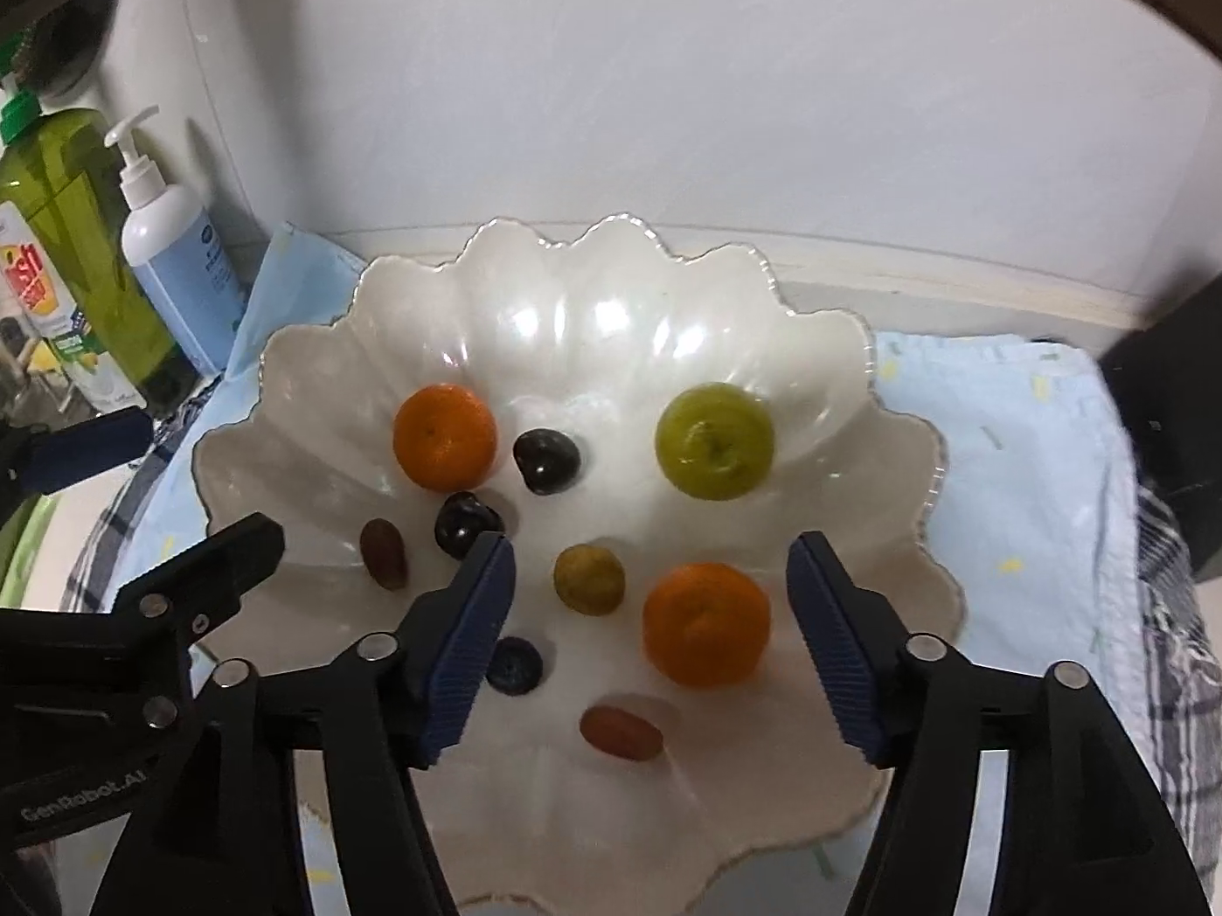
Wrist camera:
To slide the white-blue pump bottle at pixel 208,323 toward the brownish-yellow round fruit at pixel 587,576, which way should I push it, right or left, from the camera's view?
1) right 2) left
1

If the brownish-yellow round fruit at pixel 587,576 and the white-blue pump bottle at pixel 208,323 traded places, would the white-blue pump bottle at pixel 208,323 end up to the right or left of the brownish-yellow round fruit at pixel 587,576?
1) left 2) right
2

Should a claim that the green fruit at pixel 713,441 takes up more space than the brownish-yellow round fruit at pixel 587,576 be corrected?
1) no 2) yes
1

